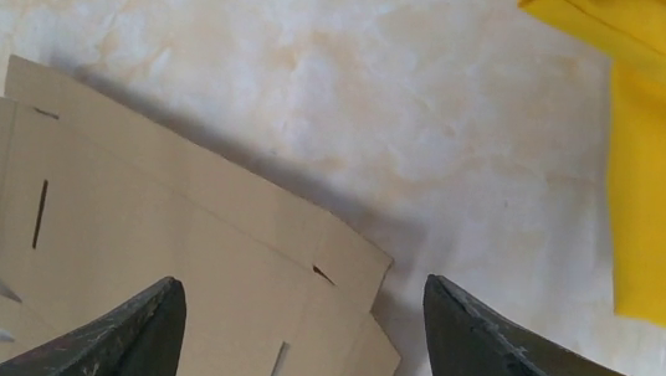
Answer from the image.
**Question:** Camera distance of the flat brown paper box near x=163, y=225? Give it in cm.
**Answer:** 29.5 centimetres.

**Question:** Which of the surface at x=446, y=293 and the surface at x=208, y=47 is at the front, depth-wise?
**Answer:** The surface at x=446, y=293.

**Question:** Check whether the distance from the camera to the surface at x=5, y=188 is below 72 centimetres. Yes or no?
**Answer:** Yes.

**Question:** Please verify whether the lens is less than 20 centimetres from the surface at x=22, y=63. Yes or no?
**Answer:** No.

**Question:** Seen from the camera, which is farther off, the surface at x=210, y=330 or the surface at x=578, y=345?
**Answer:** The surface at x=210, y=330.

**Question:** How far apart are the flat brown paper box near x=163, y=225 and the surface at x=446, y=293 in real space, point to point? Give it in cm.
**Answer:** 20.6 centimetres.

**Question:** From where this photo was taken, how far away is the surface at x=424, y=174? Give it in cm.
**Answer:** 23.3 centimetres.

